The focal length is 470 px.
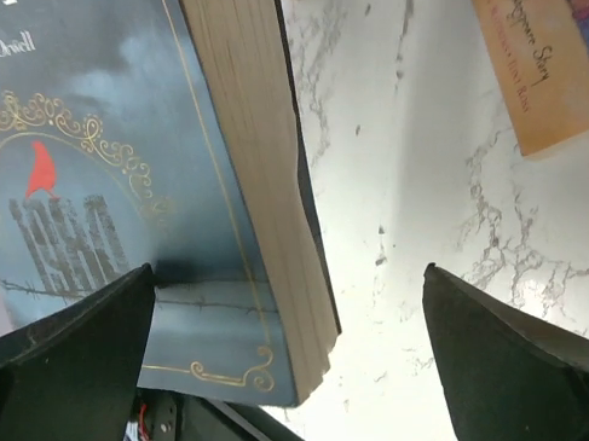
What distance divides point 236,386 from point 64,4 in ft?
0.378

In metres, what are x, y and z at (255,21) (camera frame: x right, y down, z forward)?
(-0.010, -0.051, 0.119)

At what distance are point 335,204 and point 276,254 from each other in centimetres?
20.9

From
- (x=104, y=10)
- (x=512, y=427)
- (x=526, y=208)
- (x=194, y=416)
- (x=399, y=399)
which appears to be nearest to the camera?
(x=512, y=427)

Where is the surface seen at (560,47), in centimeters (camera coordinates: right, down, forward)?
(11.7, -7.6, 20.4)

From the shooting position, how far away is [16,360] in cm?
7.9

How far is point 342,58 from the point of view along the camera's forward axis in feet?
1.064

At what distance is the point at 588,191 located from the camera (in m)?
0.215

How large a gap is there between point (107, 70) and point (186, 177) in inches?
1.32

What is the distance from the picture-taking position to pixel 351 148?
12.64 inches

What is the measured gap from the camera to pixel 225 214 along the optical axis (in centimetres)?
12.1

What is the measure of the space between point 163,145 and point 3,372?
0.215 ft

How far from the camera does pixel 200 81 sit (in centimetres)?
10.9

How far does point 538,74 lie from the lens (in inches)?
8.26

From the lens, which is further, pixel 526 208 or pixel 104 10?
pixel 526 208

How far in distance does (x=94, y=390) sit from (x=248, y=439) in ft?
1.164

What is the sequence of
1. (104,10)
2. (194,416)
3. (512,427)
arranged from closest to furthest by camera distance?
(512,427), (104,10), (194,416)

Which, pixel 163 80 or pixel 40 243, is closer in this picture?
pixel 163 80

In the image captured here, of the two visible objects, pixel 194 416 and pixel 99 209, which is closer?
pixel 99 209

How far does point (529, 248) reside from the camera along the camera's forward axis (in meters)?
0.236

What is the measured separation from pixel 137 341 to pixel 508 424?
0.095 m

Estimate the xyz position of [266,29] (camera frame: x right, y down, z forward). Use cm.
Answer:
(-0.7, -5.0, 12.2)

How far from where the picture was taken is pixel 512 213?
0.241 metres
